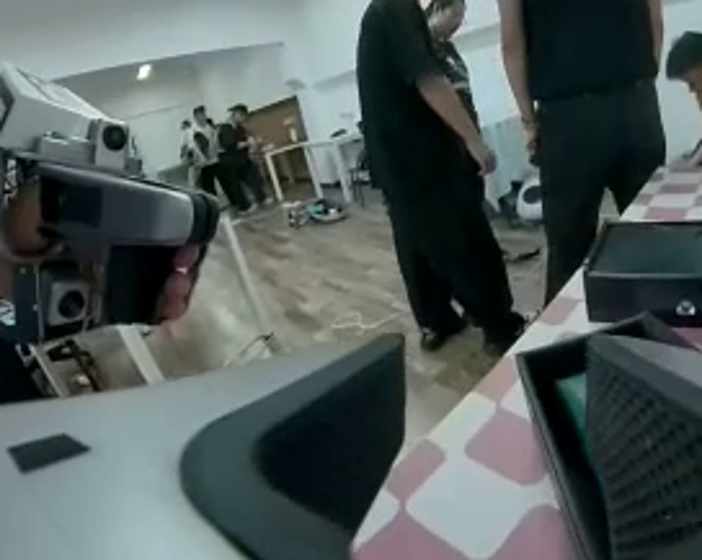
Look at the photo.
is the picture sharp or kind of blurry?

it's fairly soft and blurry, especially in the background.

Give the depth of the container at (548, 383) relative to the camera.

Around 32.1 cm.

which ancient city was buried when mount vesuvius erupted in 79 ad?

pompeii is the most famous one, though herculaneum was buried too.

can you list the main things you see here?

there are several people, a checkered tablecloth, black open boxes, some gripper or robot hardware, and a white table in the back.

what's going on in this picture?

it's a tilted view of a room where people in dark clothes stand around on a wood-look floor, with robot hardware and a checkered table with black boxes up close.

What depth does the camera see the box at (690, 267) at?

Around 33.0 cm.

